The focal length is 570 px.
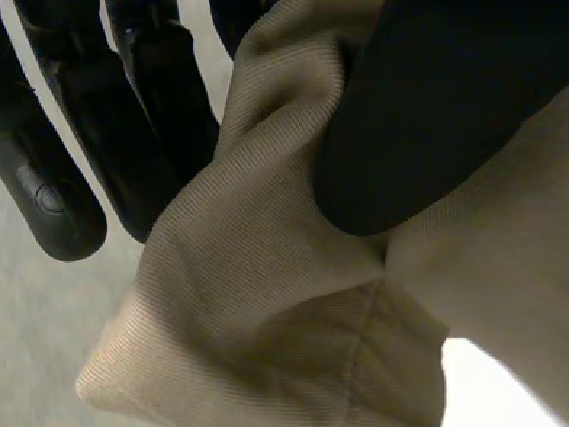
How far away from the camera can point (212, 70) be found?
0.576 m

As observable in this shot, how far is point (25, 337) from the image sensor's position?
1.643 ft

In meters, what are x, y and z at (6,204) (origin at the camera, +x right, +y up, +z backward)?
(-0.262, 0.010, -0.513)

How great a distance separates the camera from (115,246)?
531 millimetres

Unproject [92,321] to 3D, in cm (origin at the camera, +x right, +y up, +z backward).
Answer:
(-18.1, -10.2, -51.6)

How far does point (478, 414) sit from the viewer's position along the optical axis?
428 millimetres

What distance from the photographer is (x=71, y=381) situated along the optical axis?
1.658 feet

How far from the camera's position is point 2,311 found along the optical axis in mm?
499

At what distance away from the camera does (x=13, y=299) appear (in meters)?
0.503

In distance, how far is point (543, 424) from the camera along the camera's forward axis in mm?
370

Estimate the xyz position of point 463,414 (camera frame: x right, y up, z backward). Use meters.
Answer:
(0.136, -0.154, -0.442)

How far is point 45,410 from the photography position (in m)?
0.496
